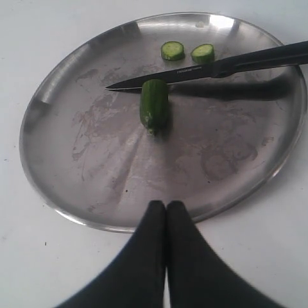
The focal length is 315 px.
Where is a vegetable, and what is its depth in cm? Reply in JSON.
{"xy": [155, 105], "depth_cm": 26.6}
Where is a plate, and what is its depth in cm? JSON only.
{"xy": [54, 109], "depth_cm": 31.5}
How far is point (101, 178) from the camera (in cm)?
25.3
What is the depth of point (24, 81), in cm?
36.1
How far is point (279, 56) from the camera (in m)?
0.27
